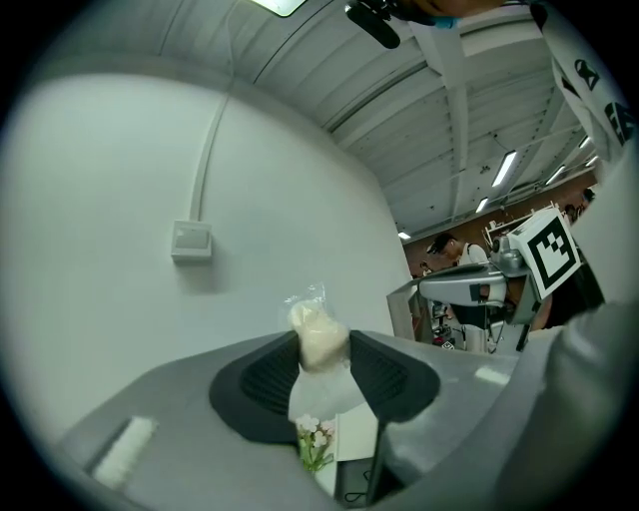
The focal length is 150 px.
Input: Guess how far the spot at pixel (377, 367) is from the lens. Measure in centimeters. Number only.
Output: 7.4
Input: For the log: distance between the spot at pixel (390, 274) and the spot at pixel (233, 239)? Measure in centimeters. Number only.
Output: 113.2
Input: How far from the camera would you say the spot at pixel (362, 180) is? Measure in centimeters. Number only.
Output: 140.2
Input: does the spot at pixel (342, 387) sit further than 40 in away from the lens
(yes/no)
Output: No
